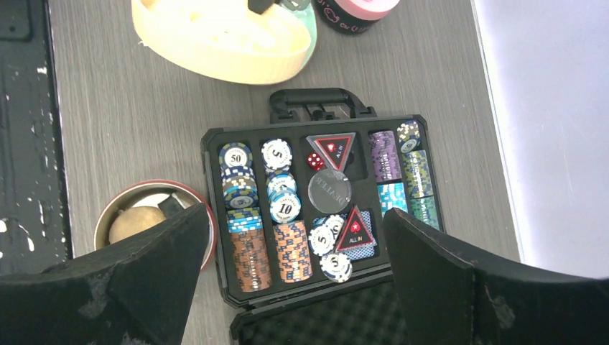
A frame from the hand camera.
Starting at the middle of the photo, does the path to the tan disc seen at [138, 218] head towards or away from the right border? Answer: away from
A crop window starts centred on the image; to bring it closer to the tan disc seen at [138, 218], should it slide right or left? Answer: left
